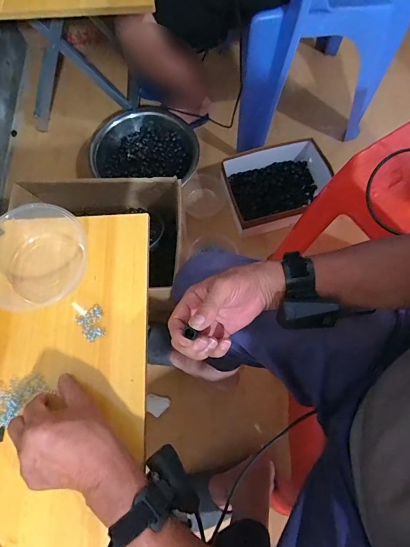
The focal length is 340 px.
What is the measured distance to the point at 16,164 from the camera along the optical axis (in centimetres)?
111.6

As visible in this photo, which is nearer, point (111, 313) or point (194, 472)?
point (111, 313)

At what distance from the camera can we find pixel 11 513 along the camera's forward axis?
38.5 centimetres

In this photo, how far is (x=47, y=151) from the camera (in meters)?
1.13

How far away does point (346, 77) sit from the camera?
111.4 centimetres

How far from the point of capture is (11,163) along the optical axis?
1112mm

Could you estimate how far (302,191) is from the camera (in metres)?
1.03

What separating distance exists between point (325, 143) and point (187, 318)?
3.069ft

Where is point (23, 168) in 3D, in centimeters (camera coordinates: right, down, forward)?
(-59.2, -34.2, 111.6)

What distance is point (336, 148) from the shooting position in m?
1.10

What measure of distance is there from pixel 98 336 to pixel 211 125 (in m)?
0.84

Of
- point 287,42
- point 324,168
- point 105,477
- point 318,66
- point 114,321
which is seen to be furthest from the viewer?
point 318,66

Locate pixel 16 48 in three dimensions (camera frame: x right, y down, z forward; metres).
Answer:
(-0.601, -0.717, 1.092)

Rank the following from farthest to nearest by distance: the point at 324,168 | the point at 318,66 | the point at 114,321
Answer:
the point at 318,66
the point at 324,168
the point at 114,321

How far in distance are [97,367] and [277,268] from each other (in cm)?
25.9

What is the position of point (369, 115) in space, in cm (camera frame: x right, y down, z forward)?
(51.5, -49.4, 107.4)

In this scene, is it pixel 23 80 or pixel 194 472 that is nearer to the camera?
pixel 194 472

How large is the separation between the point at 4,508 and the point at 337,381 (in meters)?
0.44

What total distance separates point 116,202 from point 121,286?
539mm

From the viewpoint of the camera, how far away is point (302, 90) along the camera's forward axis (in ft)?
3.57

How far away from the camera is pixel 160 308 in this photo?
931 mm

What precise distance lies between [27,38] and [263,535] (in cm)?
150.1

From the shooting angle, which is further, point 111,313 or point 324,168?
point 324,168
